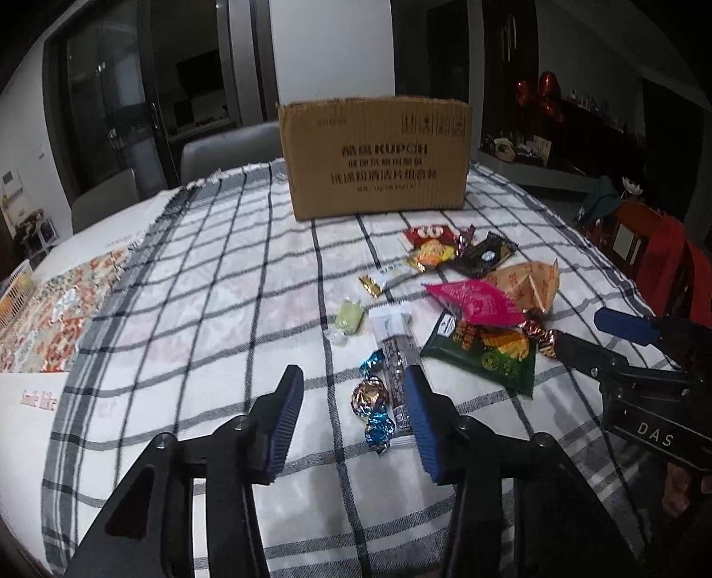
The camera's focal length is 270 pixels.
What distance is the spot at (132, 206) from the camera at? Roughly is fine.

Approximately 58 cm.

Which lies at a shorter distance from the camera: the spot at (248, 172) or the spot at (155, 464)?

The spot at (155, 464).

Which of these two is further from the camera: the spot at (349, 432), the spot at (327, 252)?

The spot at (327, 252).

Is the spot at (247, 148) nearer than 100 cm to the camera or not? Yes or no?

Yes.

